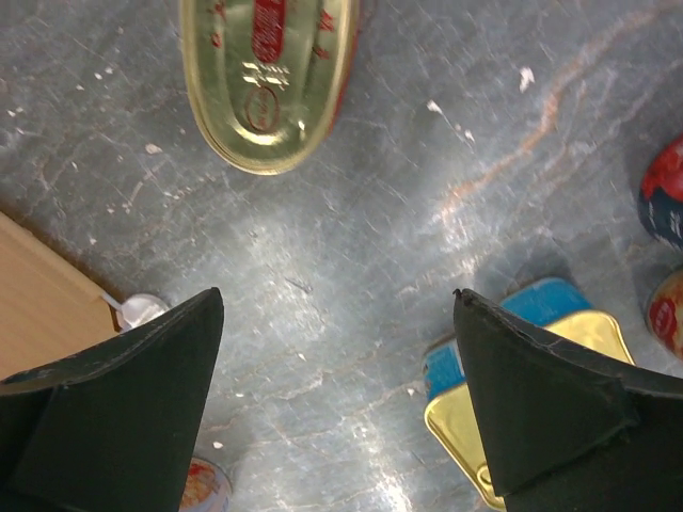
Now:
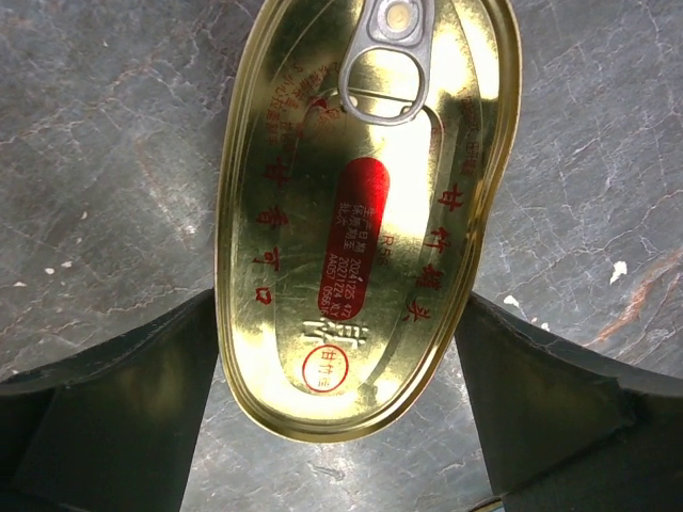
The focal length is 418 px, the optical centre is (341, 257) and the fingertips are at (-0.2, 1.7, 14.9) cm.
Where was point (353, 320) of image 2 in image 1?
[277, 63]
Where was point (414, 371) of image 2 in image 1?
[325, 109]
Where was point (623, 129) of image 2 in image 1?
out of view
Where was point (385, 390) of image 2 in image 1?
[306, 129]
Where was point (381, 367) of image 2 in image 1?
[301, 107]
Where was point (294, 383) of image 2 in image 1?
[241, 122]
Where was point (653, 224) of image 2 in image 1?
[549, 31]
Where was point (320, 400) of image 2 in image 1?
[261, 139]
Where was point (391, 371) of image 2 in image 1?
[308, 111]
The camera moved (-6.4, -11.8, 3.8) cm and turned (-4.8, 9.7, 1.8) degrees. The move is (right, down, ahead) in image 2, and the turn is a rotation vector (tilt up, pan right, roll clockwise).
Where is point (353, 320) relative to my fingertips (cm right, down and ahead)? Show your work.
Same point in image 1: (277, 63)
Lens distortion: small
Without the rotation = (277, 63) rotated by (4.8, -9.7, -1.8) degrees = (190, 12)
Disparity in y = 12 - 320 = -308 px
Pixels from centre = 12 - 257 = -245 px
Depth = (focal length * move down - pixels from centre * move ahead) / disparity = (418 * (-11.8) - (-245) * 3.8) / (-308) = (-4932.4 - (-931)) / (-308) = -4001.4 / (-308) = 13.0 cm
Right of the camera = (x - centre x) * depth / focal length = (353 - 341) * 13.0 / 418 = 0.4 cm
Down from the camera = (y - centre y) * depth / focal length = (320 - 257) * 13.0 / 418 = 2.0 cm
From the fingertips = (right, down, depth) - fingertips = (0.4, 2.0, 13.0) - (-0.2, 1.7, 14.9) = (0.6, 0.3, -1.9) cm
Between the fingers? maybe
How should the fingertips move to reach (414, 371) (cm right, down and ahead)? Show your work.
Same point in image 1: (325, 109)
Lens distortion: small
Without the rotation = (325, 109) rotated by (4.8, -9.7, -1.8) degrees = (246, 66)
Disparity in y = 66 - 371 = -305 px
Pixels from centre = 66 - 257 = -191 px
Depth = (focal length * move down - pixels from centre * move ahead) / disparity = (418 * (-11.8) - (-191) * 3.8) / (-305) = (-4932.4 - (-725.8)) / (-305) = -4206.6 / (-305) = 13.8 cm
Right of the camera = (x - centre x) * depth / focal length = (414 - 341) * 13.8 / 418 = 2.4 cm
Down from the camera = (y - centre y) * depth / focal length = (371 - 257) * 13.8 / 418 = 3.8 cm
From the fingertips = (right, down, depth) - fingertips = (2.4, 3.8, 13.8) - (-0.2, 1.7, 14.9) = (2.6, 2.1, -1.1) cm
Between the fingers? maybe
